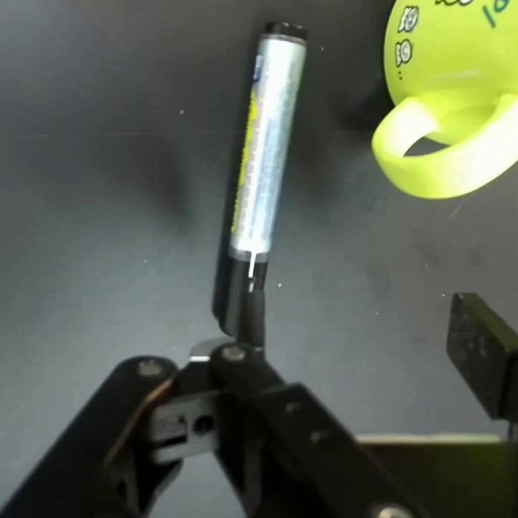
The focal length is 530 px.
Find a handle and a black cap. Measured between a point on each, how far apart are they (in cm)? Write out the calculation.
Handle: pixel (444, 173), depth ≈ 17.1 cm
Black cap: pixel (278, 27), depth ≈ 20.8 cm
Offset in the image plane ≈ 8.3 cm
Depth offset = 20.8 - 17.1 = 3.7 cm
Straight-line distance = sqrt(offset in the image plane^2 + depth offset^2) = sqrt(8.3^2 + 3.7^2) = 9.1 cm
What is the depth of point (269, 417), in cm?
9.3
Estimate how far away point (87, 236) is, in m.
0.211
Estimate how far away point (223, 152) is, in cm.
22.0
